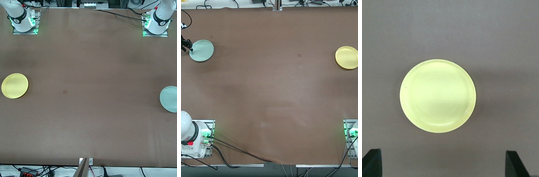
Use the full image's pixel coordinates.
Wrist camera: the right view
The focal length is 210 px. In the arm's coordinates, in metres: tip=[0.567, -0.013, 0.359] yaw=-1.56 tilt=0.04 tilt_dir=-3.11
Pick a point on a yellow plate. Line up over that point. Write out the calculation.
Yellow plate: pixel (438, 95)
Going straight down, the gripper lands at: (453, 79)
Offset right in the picture: about -0.038 m
Offset up in the picture: about -0.042 m
Picture right, in the arm's axes = (cos(yaw), sin(yaw)) = (cos(-1.56), sin(-1.56)) = (0.011, -1.000)
Picture up, in the arm's axes = (-sin(yaw), cos(yaw)) = (1.000, 0.011)
Move = offset right * picture right + offset up * picture up = -0.038 * (0.011, -1.000) + (-0.042) * (1.000, 0.011) = (-0.042, 0.038) m
Target = tip + move = (0.567, -0.013) + (-0.042, 0.038) = (0.525, 0.025) m
Length of the move = sqrt((-0.042)^2 + 0.038^2) = 0.057 m
Lined up before the move (within 0.02 m)? 0.057 >= 0.02, so no
